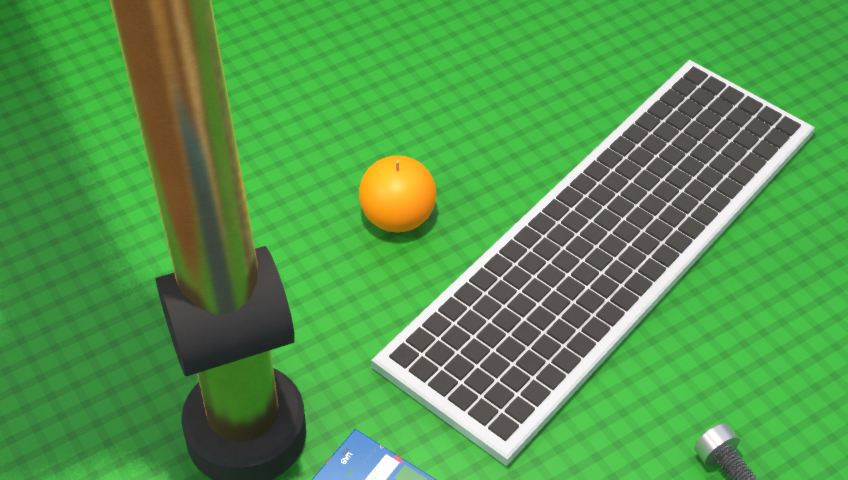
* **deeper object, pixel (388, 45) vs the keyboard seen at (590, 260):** pixel (388, 45)
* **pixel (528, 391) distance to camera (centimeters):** 98
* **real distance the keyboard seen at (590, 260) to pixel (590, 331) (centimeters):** 7
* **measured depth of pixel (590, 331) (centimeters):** 102
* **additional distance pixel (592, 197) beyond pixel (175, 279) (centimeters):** 27
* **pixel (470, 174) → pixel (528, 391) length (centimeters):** 23
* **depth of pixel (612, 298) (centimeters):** 104
